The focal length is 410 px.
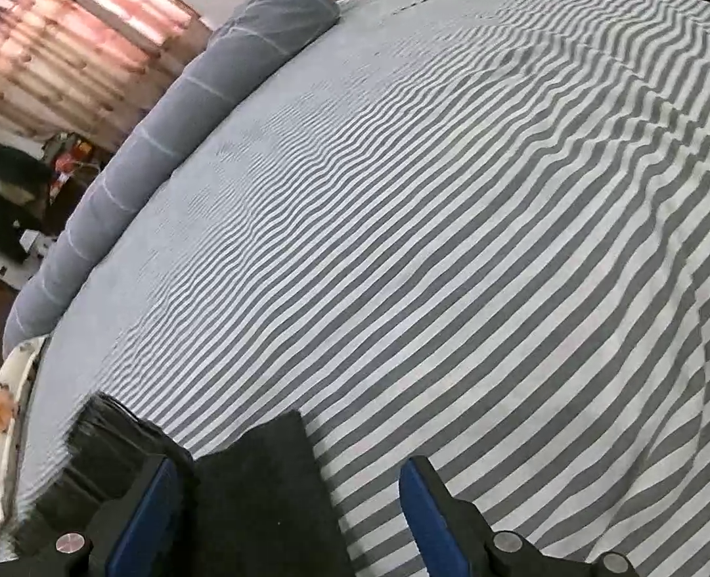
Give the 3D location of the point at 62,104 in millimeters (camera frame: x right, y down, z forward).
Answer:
(-2296, -1675, 2473)

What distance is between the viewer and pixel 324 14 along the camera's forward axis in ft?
2.97

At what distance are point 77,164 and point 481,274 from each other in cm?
313.1

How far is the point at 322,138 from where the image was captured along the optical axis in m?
0.51

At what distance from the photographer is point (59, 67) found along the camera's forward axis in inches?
90.16

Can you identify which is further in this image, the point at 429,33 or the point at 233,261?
the point at 429,33

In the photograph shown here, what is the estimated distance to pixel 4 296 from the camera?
1405 millimetres

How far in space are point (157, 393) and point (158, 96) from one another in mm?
3280

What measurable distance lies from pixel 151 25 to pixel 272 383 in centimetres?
343.4

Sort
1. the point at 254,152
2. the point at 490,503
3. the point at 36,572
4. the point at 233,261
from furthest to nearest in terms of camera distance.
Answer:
the point at 254,152 > the point at 233,261 > the point at 490,503 > the point at 36,572

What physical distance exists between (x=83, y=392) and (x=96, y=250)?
571 mm

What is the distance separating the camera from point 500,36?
1.391 feet

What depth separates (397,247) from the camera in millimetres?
314

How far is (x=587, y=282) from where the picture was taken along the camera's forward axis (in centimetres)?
21.2

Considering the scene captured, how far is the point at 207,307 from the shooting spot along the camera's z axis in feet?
1.43

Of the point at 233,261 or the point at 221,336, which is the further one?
the point at 233,261

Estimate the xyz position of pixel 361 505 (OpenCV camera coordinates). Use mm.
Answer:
(7, 124, 210)

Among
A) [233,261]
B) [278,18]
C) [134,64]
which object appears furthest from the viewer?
[134,64]

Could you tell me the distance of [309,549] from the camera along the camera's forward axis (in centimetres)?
20.0

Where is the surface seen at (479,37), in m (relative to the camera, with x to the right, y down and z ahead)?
(0.178, -0.339, 0.451)

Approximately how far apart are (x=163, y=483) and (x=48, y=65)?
3733 mm

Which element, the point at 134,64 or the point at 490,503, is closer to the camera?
the point at 490,503

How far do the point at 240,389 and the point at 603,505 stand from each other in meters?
0.29
